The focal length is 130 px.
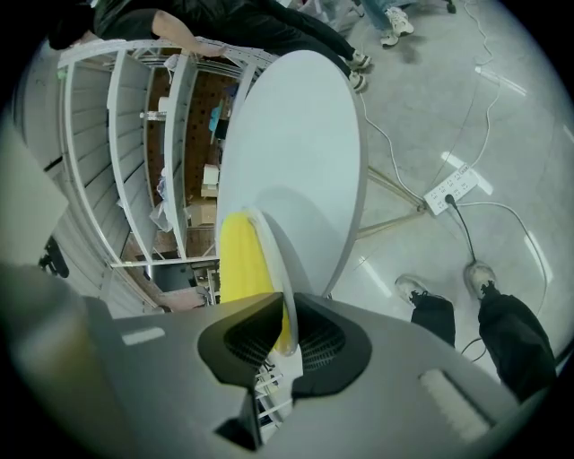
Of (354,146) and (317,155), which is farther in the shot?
(317,155)

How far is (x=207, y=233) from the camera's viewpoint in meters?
1.881

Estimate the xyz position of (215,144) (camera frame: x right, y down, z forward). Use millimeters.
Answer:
(-764, -869, 1180)

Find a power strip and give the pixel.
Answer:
[457, 188]

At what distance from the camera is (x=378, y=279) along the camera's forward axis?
0.586 m

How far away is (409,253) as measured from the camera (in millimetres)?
468

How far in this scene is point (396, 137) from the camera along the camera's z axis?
0.449 metres

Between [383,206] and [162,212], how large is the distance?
5.423 feet

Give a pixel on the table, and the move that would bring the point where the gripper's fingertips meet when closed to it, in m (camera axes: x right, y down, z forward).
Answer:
(296, 151), offset (0.013, -0.114, -0.007)

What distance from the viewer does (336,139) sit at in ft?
0.225

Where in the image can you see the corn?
[237,259]

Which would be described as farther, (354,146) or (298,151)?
(298,151)

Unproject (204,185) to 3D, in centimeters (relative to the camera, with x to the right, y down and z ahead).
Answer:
(-71.2, -36.1, 99.9)

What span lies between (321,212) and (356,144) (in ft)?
0.141

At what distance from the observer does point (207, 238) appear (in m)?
1.950

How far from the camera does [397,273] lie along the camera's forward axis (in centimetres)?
50.8

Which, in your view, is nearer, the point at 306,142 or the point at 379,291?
the point at 306,142

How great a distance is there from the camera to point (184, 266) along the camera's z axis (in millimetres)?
1662

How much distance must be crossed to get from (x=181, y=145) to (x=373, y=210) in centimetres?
163.3

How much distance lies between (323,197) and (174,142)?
119.5cm
